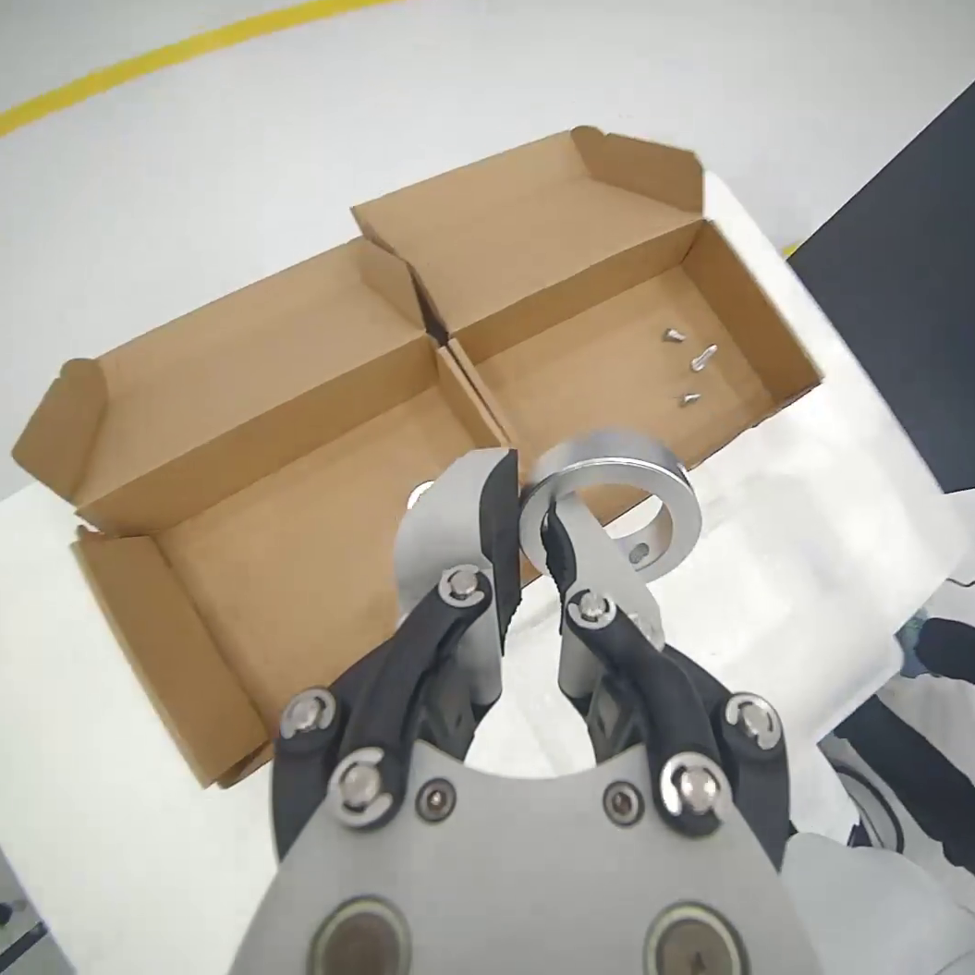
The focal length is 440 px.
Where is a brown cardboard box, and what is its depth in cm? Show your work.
Location: (247, 455)
Edge pixels: (99, 601), (728, 246)
Apparent span = √((728 − 99)² + (601 − 246)²) = 722 px
Actual span ≈ 64.9 cm
Distance from the camera = focal length × actual span ÷ apparent span = 440 × 64.9 ÷ 722 = 39.6 cm
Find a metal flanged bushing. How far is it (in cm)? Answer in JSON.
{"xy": [625, 457], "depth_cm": 11.6}
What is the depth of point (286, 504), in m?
0.400
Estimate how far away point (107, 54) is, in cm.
118.1
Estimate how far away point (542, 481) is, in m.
0.124
